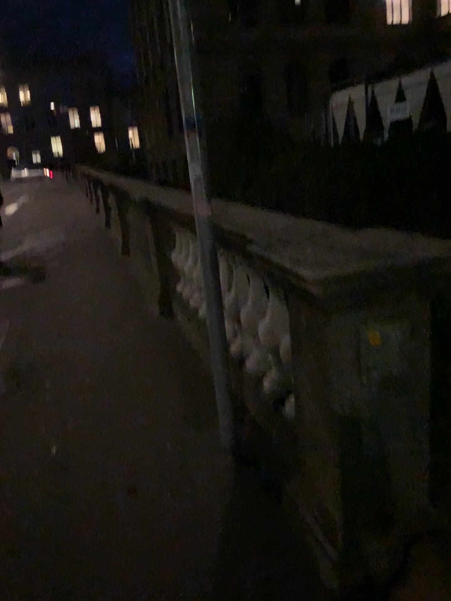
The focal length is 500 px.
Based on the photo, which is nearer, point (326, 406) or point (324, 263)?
point (324, 263)

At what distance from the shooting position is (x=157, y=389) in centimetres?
300

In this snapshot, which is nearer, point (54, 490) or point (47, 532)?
point (47, 532)

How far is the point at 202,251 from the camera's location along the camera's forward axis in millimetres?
2031

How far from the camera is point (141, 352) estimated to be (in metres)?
3.59

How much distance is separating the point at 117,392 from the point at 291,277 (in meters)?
1.79

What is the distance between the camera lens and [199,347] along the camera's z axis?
3.61 m

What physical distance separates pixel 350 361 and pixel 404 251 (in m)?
0.36

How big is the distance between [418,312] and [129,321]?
308 cm

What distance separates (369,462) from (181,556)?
751 millimetres

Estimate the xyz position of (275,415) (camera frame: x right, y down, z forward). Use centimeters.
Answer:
(23, 56, 230)

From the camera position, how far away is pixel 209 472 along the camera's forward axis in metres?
2.20

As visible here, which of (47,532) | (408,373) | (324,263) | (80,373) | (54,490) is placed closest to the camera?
(324,263)

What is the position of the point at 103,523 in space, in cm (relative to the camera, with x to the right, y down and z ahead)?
(-48, 91, 198)

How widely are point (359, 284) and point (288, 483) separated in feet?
2.84

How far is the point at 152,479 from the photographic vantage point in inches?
86.7

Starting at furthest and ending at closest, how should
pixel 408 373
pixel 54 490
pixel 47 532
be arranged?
pixel 54 490 > pixel 47 532 > pixel 408 373

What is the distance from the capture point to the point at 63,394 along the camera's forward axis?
121 inches

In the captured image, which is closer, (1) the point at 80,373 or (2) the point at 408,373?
(2) the point at 408,373

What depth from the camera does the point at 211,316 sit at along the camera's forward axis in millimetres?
2121

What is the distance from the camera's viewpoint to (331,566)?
161 centimetres

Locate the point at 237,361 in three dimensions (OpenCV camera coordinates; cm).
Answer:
(7, 39, 284)

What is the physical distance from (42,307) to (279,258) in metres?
4.05
